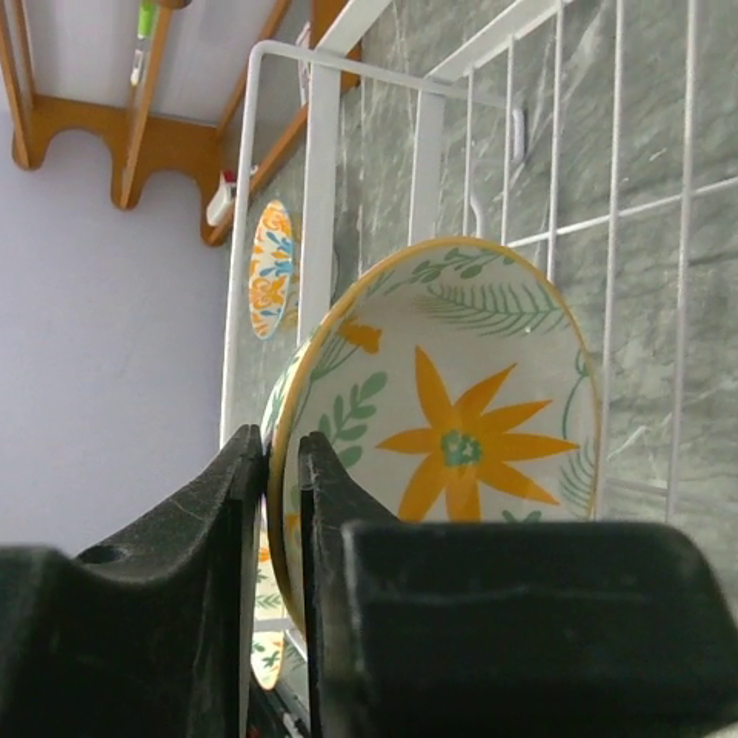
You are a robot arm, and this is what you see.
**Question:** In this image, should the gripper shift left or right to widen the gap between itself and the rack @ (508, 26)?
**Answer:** left

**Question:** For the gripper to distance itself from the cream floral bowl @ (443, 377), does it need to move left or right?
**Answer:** left

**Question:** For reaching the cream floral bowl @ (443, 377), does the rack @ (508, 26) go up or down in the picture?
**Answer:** down

